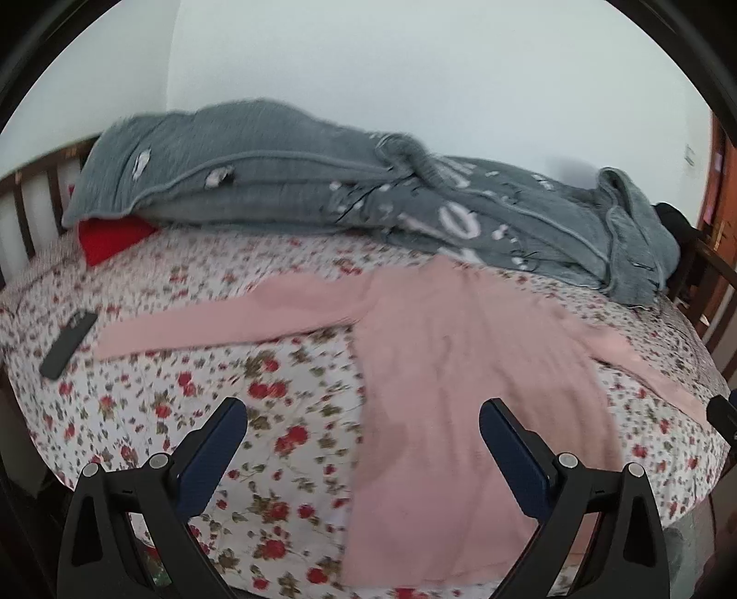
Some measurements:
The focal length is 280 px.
Q1. Between the pink sweater at (442, 369) and the grey blanket at (323, 194), which is further from where the shot was taken?
A1. the grey blanket

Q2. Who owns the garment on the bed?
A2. Can't tell from the photo

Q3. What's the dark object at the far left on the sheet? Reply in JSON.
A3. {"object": "phone"}

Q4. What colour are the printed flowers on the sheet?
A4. Mostly red

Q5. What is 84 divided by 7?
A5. It's 12

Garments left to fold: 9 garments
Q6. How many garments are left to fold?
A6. There are 9 garments left to fold.

